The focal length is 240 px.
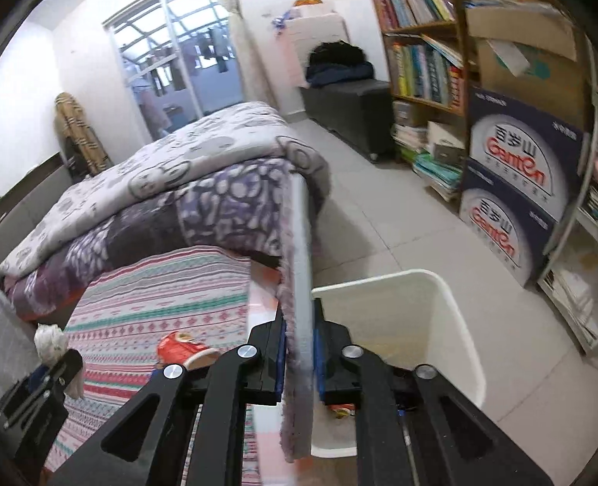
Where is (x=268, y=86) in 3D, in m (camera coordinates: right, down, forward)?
(-0.303, -1.540, 1.979)

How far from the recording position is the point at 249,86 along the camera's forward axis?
191.5cm

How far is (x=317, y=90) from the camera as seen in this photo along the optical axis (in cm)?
148.3

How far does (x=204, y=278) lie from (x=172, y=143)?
3.126 ft

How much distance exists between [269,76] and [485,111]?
2114mm

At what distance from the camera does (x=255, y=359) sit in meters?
0.071

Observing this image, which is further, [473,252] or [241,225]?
[473,252]

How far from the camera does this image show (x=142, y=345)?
0.315 metres

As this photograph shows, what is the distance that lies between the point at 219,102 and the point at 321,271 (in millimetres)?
2303

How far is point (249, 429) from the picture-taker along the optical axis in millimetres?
203

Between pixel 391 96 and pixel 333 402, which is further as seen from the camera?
pixel 391 96

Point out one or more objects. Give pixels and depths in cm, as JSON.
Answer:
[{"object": "white bin", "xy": [436, 320], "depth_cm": 30.7}, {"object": "red can", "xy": [180, 349], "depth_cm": 24.6}]

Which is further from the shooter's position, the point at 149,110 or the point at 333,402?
the point at 149,110

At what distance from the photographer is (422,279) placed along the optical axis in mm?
310

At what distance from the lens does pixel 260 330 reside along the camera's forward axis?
90mm

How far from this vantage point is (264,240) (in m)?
0.503

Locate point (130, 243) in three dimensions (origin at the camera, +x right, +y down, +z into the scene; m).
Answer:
(-0.430, 0.000, 0.502)

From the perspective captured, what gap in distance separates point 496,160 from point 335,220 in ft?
1.992
